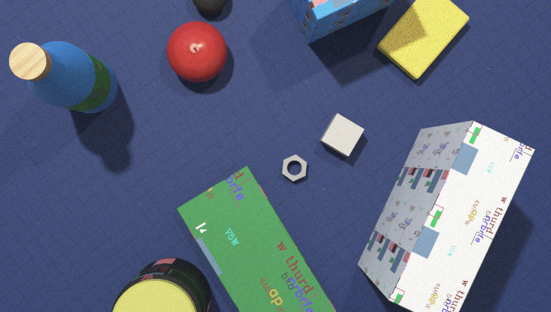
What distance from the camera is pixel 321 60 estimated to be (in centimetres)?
86.5

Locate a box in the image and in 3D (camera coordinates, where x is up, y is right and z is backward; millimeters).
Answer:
(443, 215), at (-50, 140, -650)

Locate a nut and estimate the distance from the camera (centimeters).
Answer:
[302, 171], 85.1 centimeters

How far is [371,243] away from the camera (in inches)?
33.12

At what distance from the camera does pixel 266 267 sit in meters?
0.841

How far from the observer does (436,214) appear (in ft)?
2.132

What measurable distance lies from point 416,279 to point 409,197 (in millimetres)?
124

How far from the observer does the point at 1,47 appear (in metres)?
0.859

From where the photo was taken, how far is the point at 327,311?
0.842 metres

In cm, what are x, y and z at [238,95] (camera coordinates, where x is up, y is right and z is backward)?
(6.7, -4.1, -86.3)

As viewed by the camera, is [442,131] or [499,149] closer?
[499,149]

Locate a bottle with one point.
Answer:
(65, 76)

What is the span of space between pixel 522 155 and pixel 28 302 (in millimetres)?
548

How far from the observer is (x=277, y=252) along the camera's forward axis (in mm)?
841

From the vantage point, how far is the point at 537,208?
86.9 centimetres

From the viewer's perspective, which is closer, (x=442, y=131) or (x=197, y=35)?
(x=442, y=131)

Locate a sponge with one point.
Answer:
(422, 35)

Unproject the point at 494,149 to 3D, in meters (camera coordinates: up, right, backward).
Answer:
(0.006, 0.184, -0.651)

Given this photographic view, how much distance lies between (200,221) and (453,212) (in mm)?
299

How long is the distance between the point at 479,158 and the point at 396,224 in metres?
0.139

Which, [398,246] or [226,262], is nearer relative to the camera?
[398,246]
